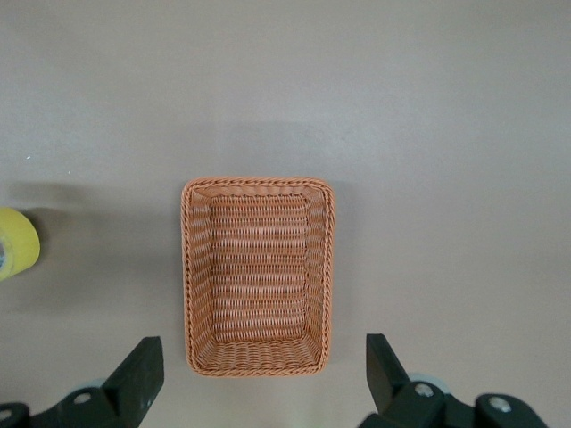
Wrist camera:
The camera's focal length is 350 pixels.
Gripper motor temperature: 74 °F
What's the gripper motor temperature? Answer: 74 °F
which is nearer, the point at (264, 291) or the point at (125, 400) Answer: point at (125, 400)
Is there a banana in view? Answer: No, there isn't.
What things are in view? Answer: A wicker basket, a yellow roll and black gripper fingers.
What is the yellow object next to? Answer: The yellow roll is to the left of the woven basket.
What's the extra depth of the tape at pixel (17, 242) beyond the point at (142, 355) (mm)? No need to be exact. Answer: 412
